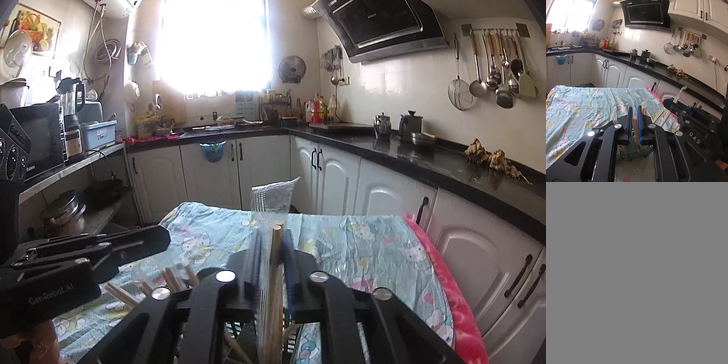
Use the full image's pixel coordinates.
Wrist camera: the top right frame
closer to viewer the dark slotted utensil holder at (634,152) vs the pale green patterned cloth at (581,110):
dark slotted utensil holder
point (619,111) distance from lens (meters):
0.428
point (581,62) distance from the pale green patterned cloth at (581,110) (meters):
1.160
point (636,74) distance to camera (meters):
0.850
